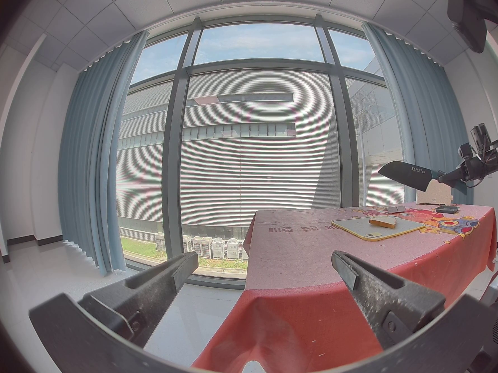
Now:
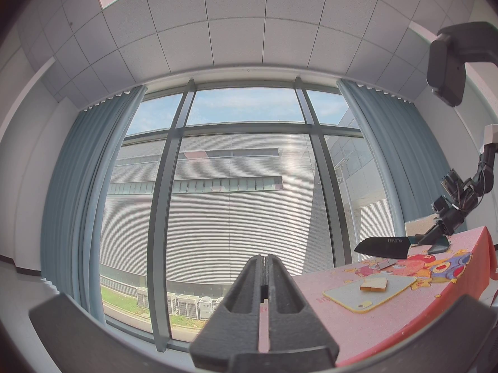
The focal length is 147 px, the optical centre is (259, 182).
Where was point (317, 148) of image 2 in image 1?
[337, 92]
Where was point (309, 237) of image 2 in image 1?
[319, 186]
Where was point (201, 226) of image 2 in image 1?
[213, 170]
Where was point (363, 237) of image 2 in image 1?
[373, 192]
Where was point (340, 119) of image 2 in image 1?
[364, 67]
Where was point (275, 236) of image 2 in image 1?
[286, 181]
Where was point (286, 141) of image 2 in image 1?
[302, 84]
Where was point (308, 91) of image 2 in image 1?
[330, 31]
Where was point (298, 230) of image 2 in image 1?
[308, 179]
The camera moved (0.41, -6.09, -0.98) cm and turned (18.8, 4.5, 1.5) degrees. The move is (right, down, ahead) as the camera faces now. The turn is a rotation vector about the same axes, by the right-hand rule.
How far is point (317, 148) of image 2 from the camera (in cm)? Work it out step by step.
Match in image 1: (337, 92)
Lens distortion: too large to triangulate
Depth: about 138.9 cm
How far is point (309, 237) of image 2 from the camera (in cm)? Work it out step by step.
Match in image 1: (319, 186)
Lens distortion: small
Without the rotation = (319, 186) rotated by (-18.8, -4.5, -1.5) degrees = (310, 234)
Shift in y = 234 - 237 = -3 px, too small to triangulate
Depth: about 113.4 cm
